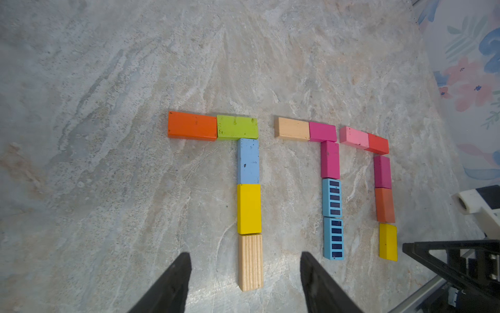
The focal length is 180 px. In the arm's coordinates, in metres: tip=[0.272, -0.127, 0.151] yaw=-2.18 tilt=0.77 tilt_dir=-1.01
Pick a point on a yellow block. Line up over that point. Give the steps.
Yellow block: pixel (249, 190)
Spot straight below the gripper: (207, 226)
Error right in the image ~ 0.051 m
Error up in the image ~ 0.042 m
Image right, in the arm's axes = (cos(yaw), sin(yaw)) = (cos(-2.18), sin(-2.18)) = (-0.572, -0.820)
Image up, in the arm's axes = (-sin(yaw), cos(yaw)) = (0.820, -0.572)
Move = error right * image right + error up * image up = 0.051 * (-0.572, -0.820) + 0.042 * (0.820, -0.572) = (0.005, -0.066) m
Goal = tip + move = (0.272, -0.127) + (0.005, -0.066) = (0.277, -0.193) m
Length of the move = sqrt(0.005**2 + (-0.066)**2) = 0.066 m
Lined up already (within 0.02 m)? 0.066 >= 0.02, so no
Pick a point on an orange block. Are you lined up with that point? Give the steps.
Orange block: pixel (188, 126)
Spot straight below the gripper: (207, 226)
Error right in the image ~ -0.031 m
Error up in the image ~ 0.116 m
Image right, in the arm's axes = (cos(yaw), sin(yaw)) = (cos(-2.18), sin(-2.18)) = (-0.572, -0.820)
Image up, in the arm's axes = (-sin(yaw), cos(yaw)) = (0.820, -0.572)
Move = error right * image right + error up * image up = -0.031 * (-0.572, -0.820) + 0.116 * (0.820, -0.572) = (0.113, -0.041) m
Goal = tip + move = (0.272, -0.127) + (0.113, -0.041) = (0.385, -0.168) m
Length of the move = sqrt(0.113**2 + (-0.041)**2) = 0.120 m
Lined up (within 0.02 m)? 0.120 >= 0.02, so no
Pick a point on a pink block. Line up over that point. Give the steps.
Pink block: pixel (330, 160)
Spot straight below the gripper: (207, 226)
Error right in the image ~ 0.203 m
Error up in the image ~ 0.093 m
Image right, in the arm's axes = (cos(yaw), sin(yaw)) = (cos(-2.18), sin(-2.18)) = (-0.572, -0.820)
Image up, in the arm's axes = (-sin(yaw), cos(yaw)) = (0.820, -0.572)
Move = error right * image right + error up * image up = 0.203 * (-0.572, -0.820) + 0.093 * (0.820, -0.572) = (-0.040, -0.220) m
Goal = tip + move = (0.272, -0.127) + (-0.040, -0.220) = (0.232, -0.347) m
Length of the move = sqrt((-0.040)**2 + (-0.220)**2) = 0.224 m
Lined up already (within 0.02 m)? 0.224 >= 0.02, so no
